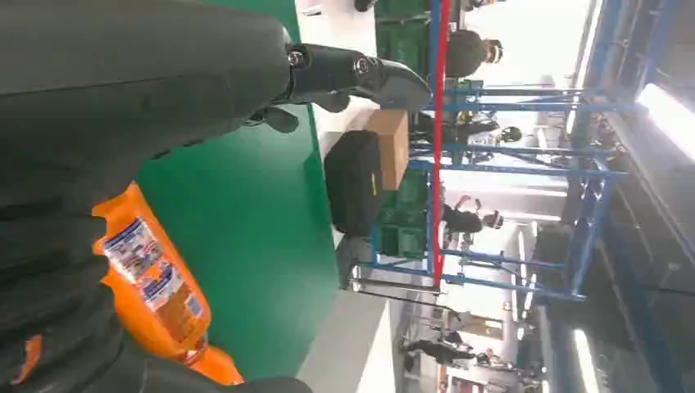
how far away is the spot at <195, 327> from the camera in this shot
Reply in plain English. The range from the camera to the spot at <195, 327> is 43.2 cm.
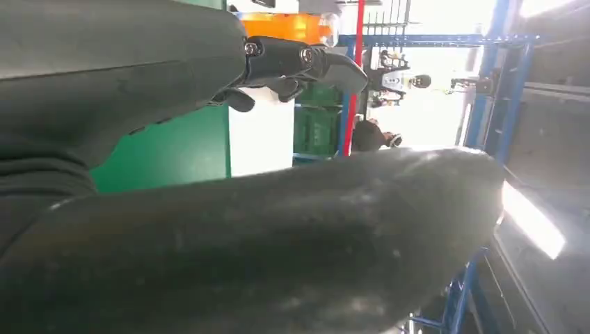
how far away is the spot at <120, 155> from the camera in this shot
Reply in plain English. The range from the camera to the spot at <120, 155> is 51.4 cm.
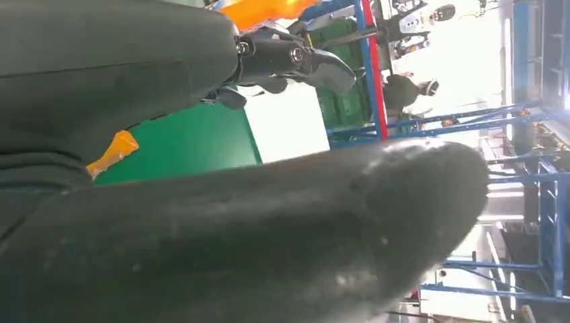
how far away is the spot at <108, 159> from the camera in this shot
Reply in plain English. The range from the camera to the spot at <108, 159> is 41.4 cm.
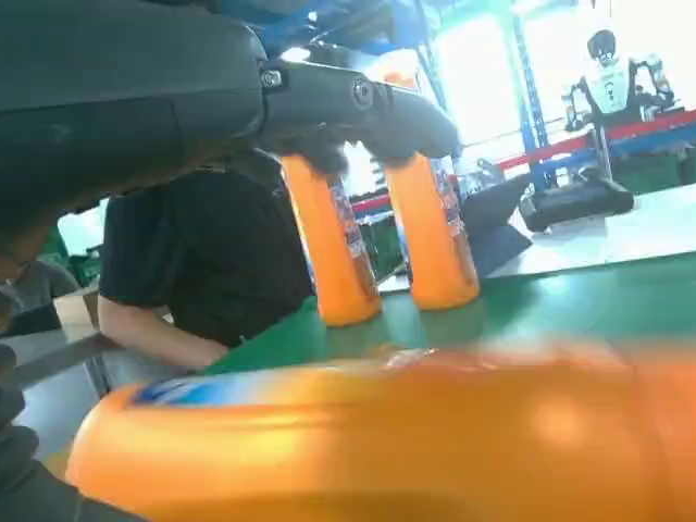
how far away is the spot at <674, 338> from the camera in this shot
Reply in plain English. The range from the camera to the spot at <674, 338> is 32.8 cm.
